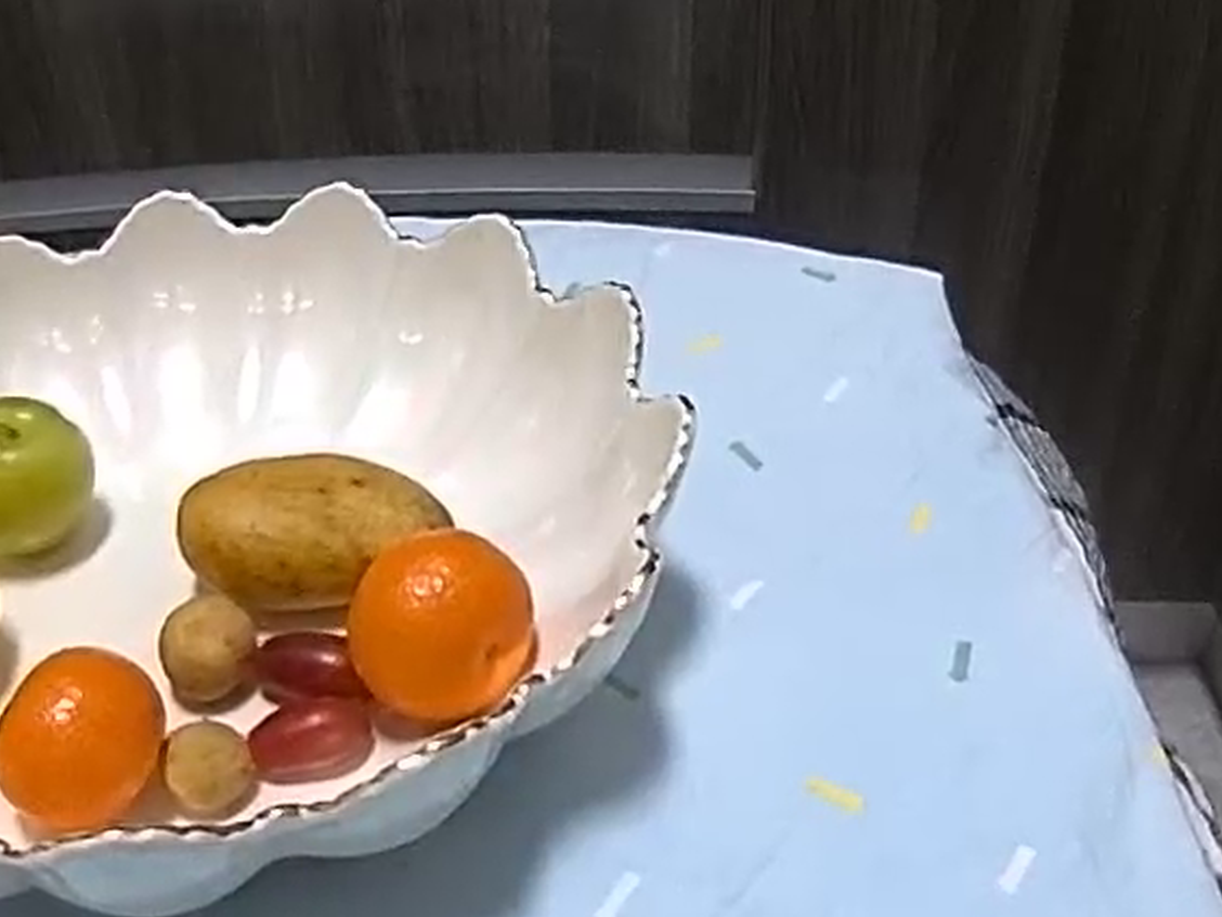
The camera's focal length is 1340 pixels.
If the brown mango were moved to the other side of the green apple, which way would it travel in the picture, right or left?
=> left
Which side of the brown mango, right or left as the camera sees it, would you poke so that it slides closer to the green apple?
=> right
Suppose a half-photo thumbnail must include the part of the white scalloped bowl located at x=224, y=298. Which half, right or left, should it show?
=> left
